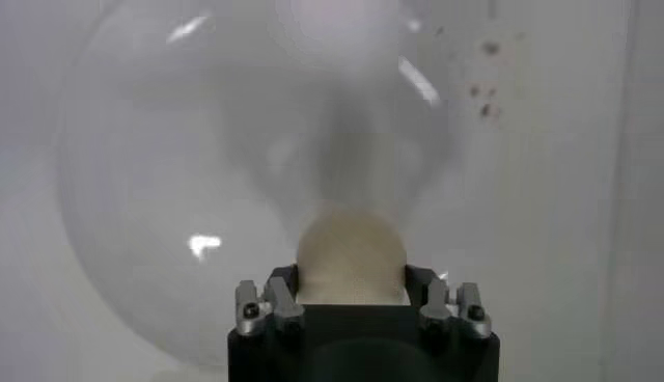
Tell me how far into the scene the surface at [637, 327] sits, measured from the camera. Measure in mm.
The camera is 361 mm from the surface at [637, 327].
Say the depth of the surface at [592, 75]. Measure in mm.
About 327 mm.
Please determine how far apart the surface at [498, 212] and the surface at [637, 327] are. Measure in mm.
Straight line: 214 mm.
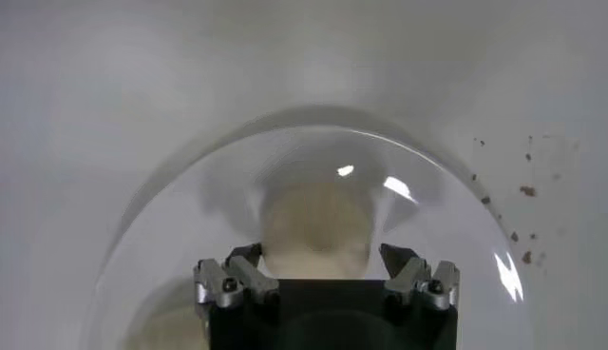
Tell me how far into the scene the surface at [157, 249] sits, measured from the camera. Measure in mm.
The camera is 218 mm from the surface at [157, 249].
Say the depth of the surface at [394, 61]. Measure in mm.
About 261 mm.
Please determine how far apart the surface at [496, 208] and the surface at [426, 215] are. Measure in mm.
Straight line: 71 mm.
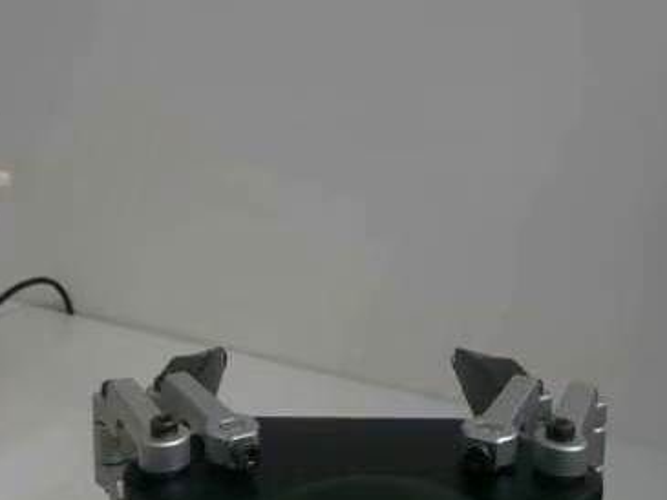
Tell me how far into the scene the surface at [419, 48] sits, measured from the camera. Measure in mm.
The camera is 499 mm from the surface at [419, 48].
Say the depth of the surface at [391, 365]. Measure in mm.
About 562 mm.
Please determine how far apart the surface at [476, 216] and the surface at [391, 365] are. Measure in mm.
Straight line: 159 mm.
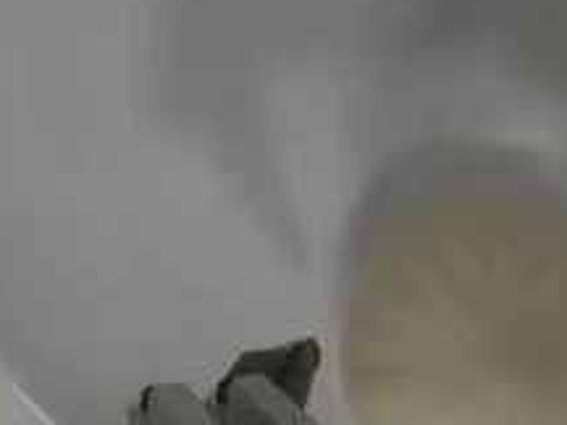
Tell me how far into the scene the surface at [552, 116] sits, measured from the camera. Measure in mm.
The camera is 254 mm from the surface at [552, 116].
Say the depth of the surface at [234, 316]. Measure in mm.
About 268 mm.
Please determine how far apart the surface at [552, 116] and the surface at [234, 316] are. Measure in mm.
Straight line: 114 mm.
